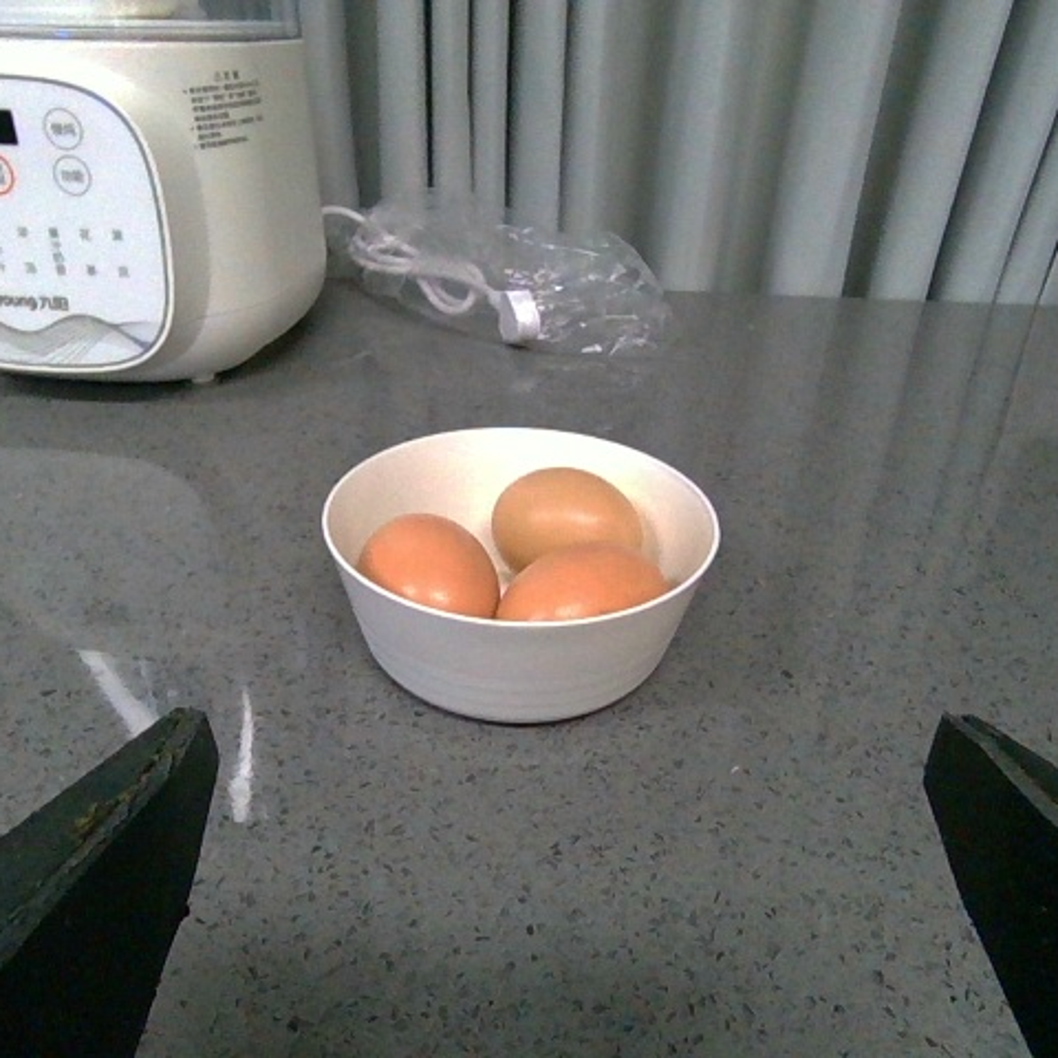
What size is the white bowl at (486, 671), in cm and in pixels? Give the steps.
Actual span ≈ 10.7 cm
Opposite edges: (340, 575), (702, 575)
Span in pixels = 702 − 340 = 362 px
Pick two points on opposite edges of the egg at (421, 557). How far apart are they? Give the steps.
Actual span ≈ 4.1 cm
Opposite edges: (369, 540), (497, 582)
Span in pixels = √((497 − 369)² + (582 − 540)²) = 135 px
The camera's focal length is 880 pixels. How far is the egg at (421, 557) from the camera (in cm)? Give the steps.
Depth = focal length × actual span / span in pixels = 880 × 4.1 / 135 = 26.7 cm
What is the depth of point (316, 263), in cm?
53.7
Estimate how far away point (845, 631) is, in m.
0.300
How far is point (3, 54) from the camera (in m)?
0.370
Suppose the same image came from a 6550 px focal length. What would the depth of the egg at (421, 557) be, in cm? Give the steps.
Depth = focal length × actual span / span in pixels = 6550 × 4.1 / 135 = 198.9 cm
